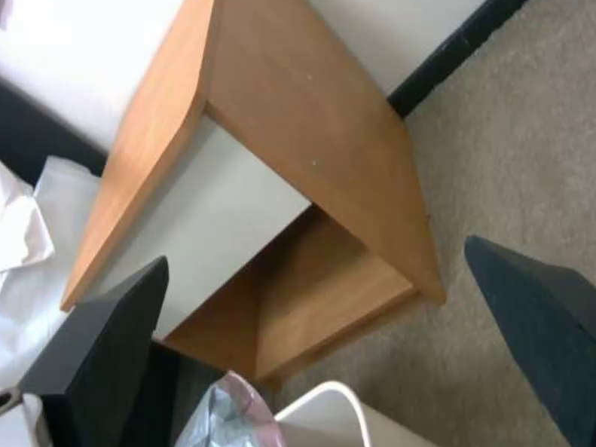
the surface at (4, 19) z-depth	24.6 inches.
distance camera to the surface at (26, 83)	27.7 inches.
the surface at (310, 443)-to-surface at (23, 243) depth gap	8.3 inches.
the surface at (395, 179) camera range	24.4 inches.
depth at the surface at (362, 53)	27.8 inches.
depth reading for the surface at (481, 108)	25.6 inches.
